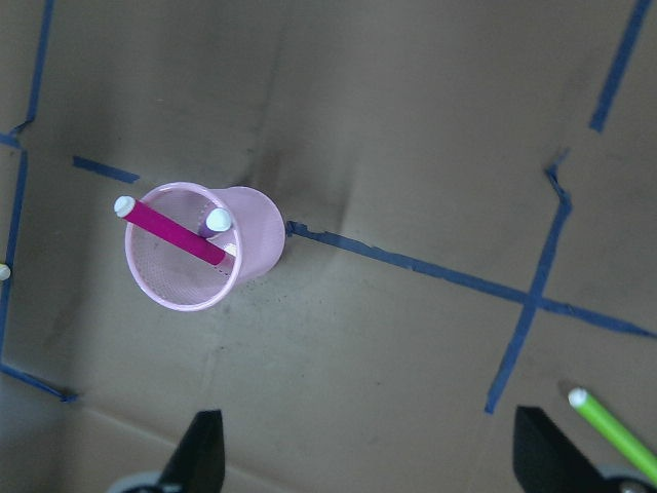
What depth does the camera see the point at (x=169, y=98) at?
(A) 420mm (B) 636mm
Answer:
A
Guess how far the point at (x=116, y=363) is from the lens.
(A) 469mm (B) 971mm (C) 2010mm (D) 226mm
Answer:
A
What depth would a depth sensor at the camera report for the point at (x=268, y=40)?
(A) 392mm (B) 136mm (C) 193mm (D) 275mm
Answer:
A
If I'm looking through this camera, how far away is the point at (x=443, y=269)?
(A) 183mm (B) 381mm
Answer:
B
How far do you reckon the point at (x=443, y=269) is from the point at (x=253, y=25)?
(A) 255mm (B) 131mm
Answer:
A
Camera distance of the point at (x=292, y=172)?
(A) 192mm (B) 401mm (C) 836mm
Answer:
B
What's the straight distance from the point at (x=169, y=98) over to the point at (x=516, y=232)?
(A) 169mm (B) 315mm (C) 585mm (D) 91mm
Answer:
B
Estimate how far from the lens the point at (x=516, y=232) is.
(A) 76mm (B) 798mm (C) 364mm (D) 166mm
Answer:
C
